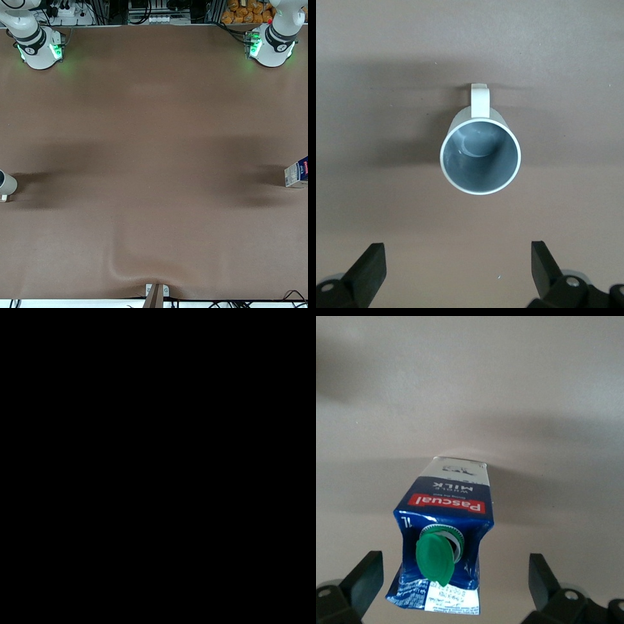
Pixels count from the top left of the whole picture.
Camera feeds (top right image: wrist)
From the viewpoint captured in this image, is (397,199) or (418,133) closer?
(418,133)

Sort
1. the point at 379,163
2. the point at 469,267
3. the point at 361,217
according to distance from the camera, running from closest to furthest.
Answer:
the point at 379,163 < the point at 361,217 < the point at 469,267

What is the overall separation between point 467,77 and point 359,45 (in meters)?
0.133

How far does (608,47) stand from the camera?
0.290 metres

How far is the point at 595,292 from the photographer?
0.101 metres

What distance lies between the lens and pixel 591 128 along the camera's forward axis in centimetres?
32.7

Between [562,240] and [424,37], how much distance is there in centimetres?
36.2

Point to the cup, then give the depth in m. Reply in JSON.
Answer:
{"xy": [480, 154], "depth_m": 0.343}

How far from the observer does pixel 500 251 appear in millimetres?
410

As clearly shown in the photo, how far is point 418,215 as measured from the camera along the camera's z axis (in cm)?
38.6

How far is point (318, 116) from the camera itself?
12.95 inches

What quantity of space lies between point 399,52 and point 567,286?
29.2 cm

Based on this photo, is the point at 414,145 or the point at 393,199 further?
the point at 393,199

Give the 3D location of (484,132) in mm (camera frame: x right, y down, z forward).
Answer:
(19, -28, 330)

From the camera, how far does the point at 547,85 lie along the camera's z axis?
1.009ft

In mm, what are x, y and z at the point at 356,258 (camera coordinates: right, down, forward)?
(-193, 178, 421)

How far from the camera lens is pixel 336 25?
288 mm

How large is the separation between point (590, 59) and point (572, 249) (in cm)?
29.5
